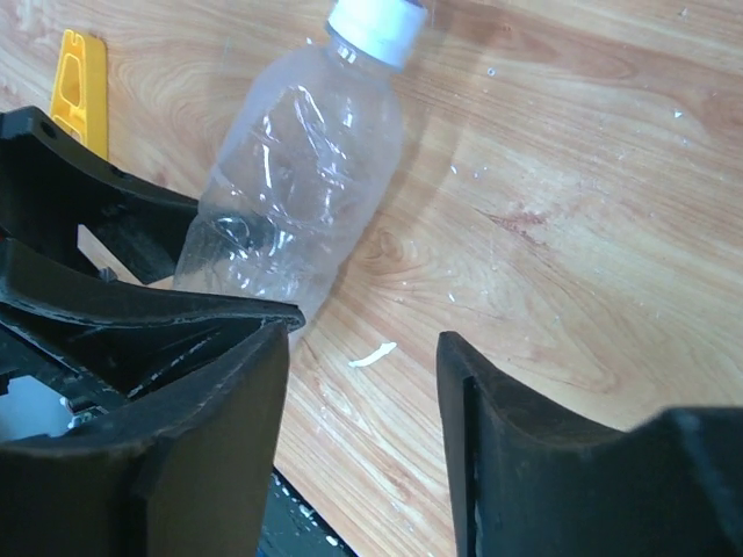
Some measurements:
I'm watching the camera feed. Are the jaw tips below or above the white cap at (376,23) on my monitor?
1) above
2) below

2

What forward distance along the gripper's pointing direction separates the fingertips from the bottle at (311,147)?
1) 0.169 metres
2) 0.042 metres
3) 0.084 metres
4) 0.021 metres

3

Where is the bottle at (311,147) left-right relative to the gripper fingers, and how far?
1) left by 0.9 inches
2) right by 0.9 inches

1

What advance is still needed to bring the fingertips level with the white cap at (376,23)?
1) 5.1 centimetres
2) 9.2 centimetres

2

